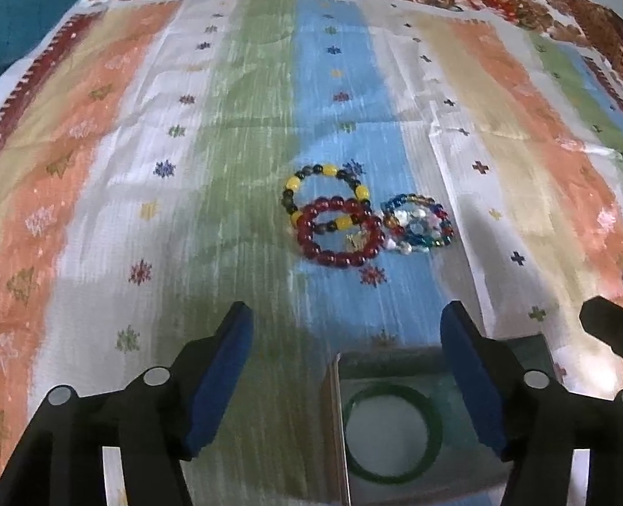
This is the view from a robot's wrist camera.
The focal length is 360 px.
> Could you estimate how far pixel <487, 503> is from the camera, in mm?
183 millimeters
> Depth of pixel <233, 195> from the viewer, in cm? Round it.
32 centimeters
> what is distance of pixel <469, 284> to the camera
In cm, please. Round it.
28 centimeters
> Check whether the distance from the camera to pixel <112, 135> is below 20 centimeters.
No
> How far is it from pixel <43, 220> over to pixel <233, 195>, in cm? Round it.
20 centimeters
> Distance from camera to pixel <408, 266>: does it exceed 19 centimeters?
Yes
